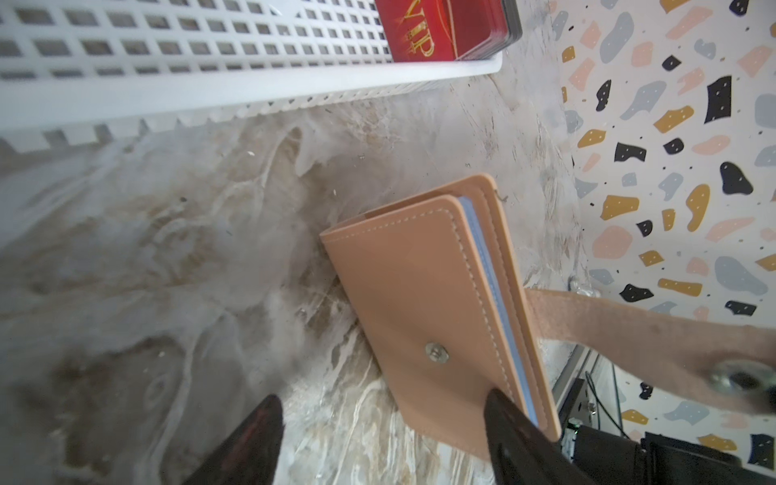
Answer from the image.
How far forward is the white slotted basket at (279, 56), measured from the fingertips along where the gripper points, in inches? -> Around 2.9 inches to go.
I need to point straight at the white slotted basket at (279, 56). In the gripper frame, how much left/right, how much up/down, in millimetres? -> The in-plane displacement from the gripper axis to the white slotted basket at (279, 56) amounts to 44 millimetres to the left and 105 millimetres up.
